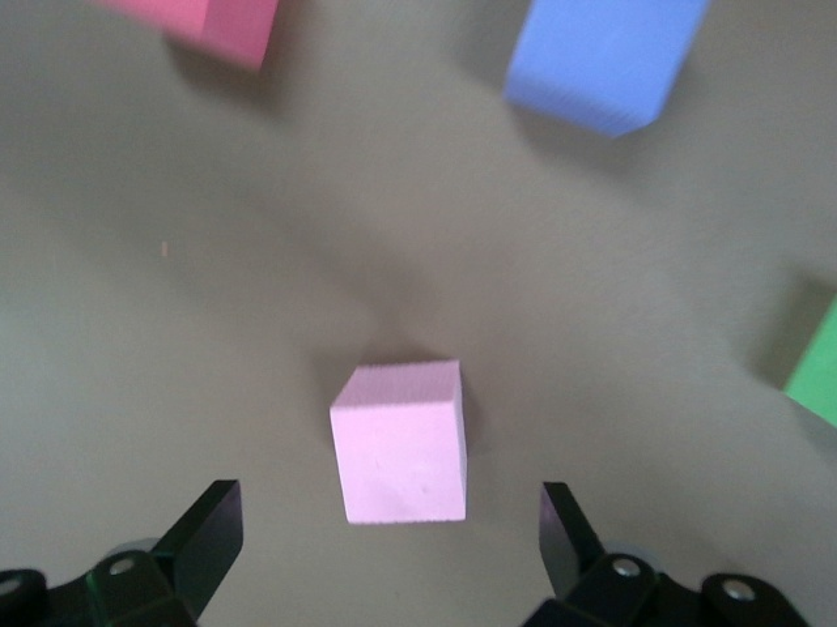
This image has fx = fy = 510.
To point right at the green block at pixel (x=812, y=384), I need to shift twenty-one centimetres right and two centimetres up.
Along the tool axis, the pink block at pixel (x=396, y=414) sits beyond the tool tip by seven centimetres.
